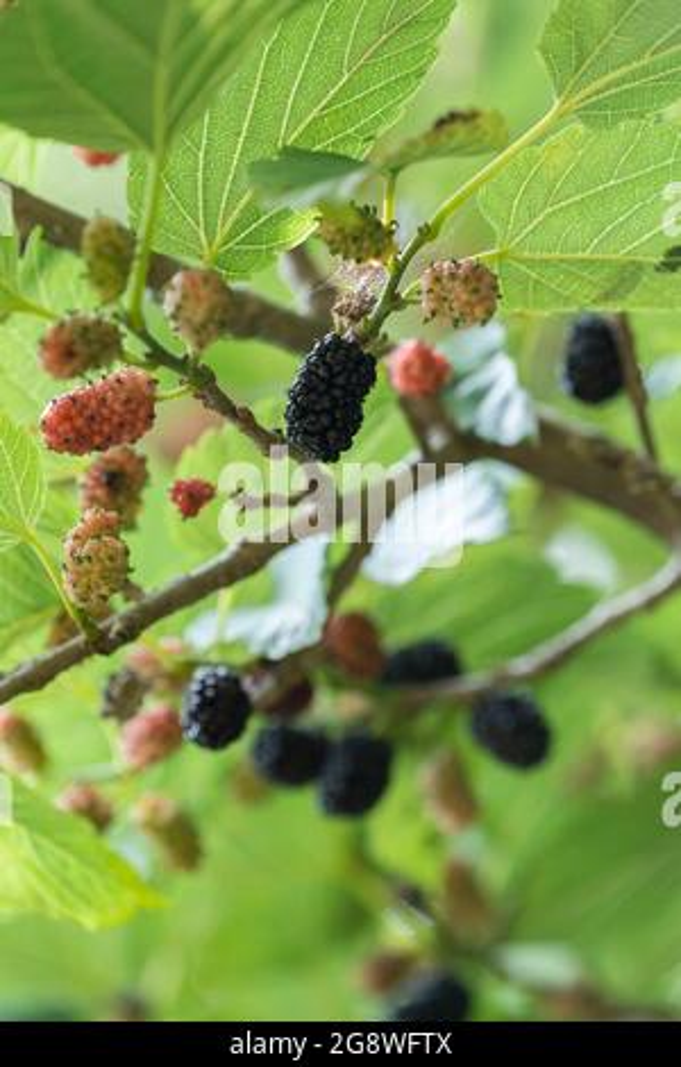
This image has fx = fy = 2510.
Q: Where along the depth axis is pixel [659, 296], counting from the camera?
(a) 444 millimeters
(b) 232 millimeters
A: a
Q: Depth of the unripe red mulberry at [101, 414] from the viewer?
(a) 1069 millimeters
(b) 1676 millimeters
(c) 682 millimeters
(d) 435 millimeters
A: d
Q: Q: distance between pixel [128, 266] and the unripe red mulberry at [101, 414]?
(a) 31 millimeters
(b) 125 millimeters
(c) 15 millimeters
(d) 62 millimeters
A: a
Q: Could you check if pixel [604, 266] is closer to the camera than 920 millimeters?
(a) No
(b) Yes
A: b
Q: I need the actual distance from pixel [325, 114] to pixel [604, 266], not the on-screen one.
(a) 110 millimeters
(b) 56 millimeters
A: b
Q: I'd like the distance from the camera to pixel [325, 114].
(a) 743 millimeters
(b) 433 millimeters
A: b
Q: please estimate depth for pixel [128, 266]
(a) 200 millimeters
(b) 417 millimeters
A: b
